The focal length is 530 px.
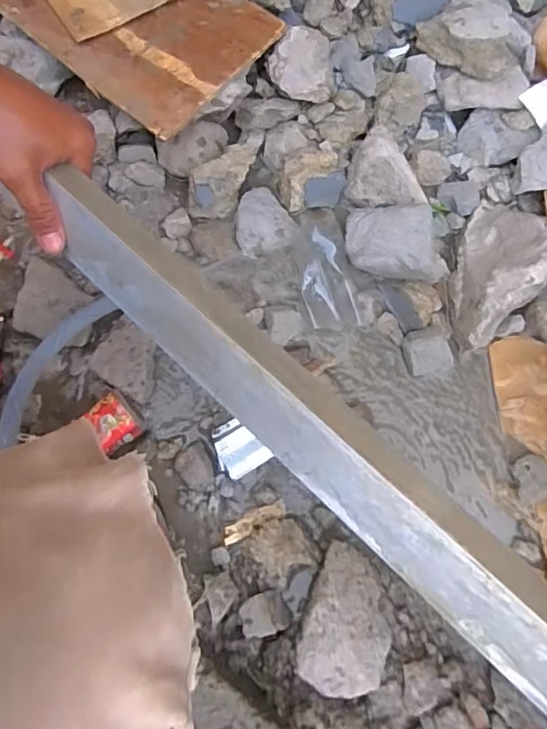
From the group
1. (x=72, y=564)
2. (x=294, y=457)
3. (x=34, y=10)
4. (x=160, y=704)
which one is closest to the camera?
(x=72, y=564)

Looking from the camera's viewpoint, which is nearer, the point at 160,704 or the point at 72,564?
the point at 72,564

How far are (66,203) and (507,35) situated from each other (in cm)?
63.1

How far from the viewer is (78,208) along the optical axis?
345 mm

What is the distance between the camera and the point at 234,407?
36.3 cm

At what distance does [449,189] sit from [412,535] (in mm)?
495

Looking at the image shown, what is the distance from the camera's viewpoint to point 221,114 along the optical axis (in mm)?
645

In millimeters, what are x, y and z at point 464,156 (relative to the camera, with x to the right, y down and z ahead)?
(255, -284, 687)

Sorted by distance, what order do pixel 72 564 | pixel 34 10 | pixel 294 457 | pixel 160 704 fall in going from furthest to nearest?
pixel 34 10 → pixel 294 457 → pixel 160 704 → pixel 72 564

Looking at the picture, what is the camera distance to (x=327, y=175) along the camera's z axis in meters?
0.648

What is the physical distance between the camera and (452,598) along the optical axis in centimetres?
34.3

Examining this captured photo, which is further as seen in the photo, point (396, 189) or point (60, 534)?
point (396, 189)

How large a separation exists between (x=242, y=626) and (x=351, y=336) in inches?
12.23

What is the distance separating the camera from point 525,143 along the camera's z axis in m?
0.659

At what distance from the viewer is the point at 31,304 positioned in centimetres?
63.3

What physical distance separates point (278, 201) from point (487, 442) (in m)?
0.369

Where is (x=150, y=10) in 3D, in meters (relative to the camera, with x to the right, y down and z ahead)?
(-0.165, -0.472, 0.610)

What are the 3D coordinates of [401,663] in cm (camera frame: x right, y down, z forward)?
(11.6, 26.3, 60.5)

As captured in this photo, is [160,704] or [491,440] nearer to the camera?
[160,704]

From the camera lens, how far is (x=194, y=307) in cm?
33.6

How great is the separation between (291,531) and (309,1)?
683mm

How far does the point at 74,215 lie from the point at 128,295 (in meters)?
0.067

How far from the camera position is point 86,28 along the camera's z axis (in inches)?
23.78
